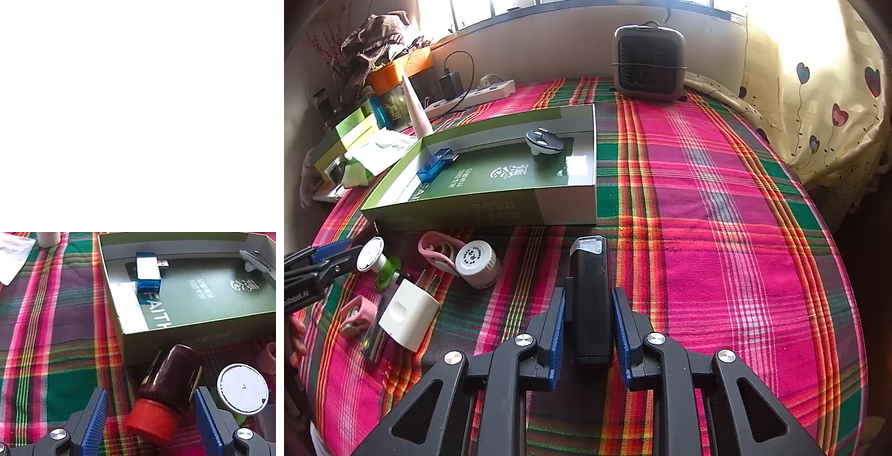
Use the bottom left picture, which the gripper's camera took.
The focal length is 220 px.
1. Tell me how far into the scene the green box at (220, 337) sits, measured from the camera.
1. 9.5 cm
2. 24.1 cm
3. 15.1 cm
3
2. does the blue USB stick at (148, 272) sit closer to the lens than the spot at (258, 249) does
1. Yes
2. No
1
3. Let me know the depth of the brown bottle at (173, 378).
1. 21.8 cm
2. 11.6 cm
2
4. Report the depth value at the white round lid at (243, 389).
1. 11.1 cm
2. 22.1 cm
1
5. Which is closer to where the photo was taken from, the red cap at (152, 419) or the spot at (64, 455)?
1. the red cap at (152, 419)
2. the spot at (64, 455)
2
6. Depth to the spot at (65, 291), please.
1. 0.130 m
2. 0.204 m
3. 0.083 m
2
